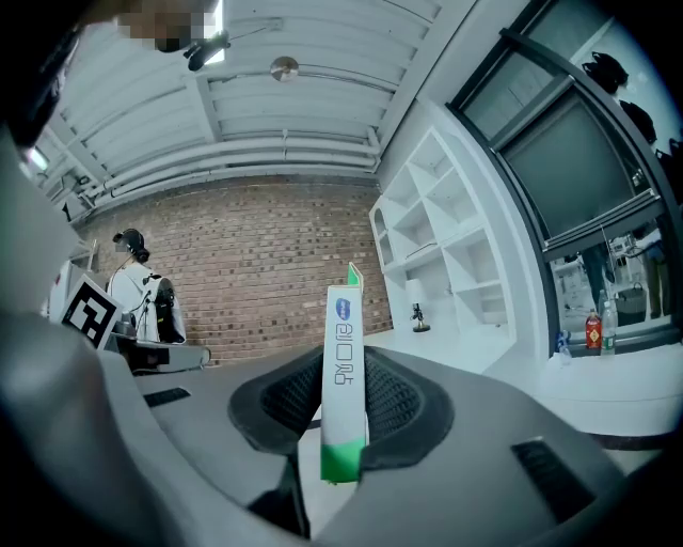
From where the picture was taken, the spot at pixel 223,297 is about 4.1 ft away.
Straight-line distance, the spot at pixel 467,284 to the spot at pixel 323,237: 4.2 ft.
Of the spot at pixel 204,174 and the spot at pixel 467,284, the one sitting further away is the spot at pixel 204,174.
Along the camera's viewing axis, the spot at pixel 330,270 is 5.0 ft out.
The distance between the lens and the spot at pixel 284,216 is 5.1 ft.
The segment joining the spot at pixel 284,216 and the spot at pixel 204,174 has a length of 3.6 ft.
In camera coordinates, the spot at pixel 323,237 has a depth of 5.2 ft.
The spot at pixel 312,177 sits 5.8 ft from the camera.
